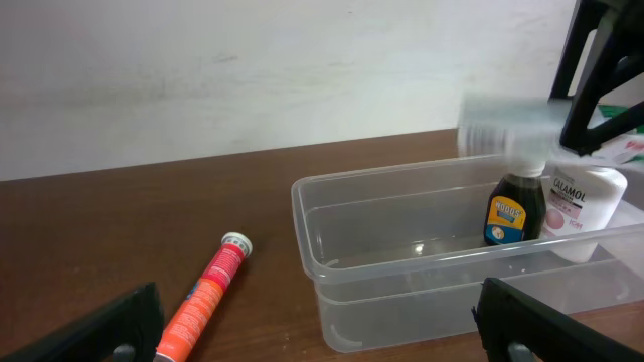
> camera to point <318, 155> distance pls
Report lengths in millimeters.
600
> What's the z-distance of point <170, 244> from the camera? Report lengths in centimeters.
40
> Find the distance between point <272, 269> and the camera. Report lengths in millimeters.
349
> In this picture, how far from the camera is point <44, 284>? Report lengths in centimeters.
35
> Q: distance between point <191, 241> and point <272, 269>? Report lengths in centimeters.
12
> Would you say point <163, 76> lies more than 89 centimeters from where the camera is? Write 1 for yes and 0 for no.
0
